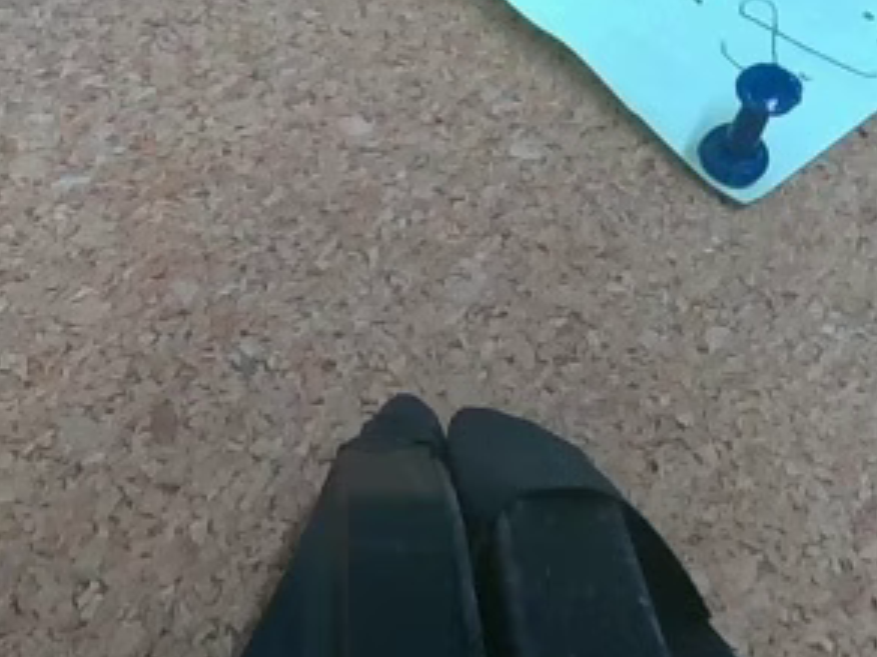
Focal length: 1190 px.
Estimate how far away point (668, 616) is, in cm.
7.3
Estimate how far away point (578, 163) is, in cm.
13.1
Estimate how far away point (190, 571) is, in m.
0.098
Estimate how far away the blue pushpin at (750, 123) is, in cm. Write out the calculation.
Actual size ~ 1.4 cm
Endpoints: (718, 182), (783, 67)
Size in pixels = sqrt((783 - 718)**2 + (182 - 67)**2) = 132 px
Depth = focal length * actual size / size in pixels = 1190 * 1.4 / 132 = 12.6 cm
